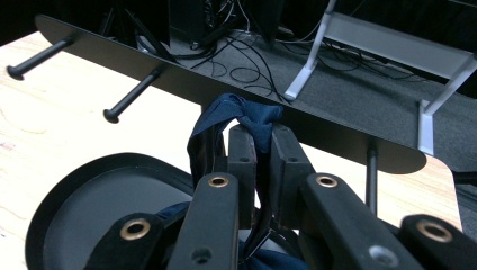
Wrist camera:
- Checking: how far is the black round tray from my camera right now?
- About 256 mm
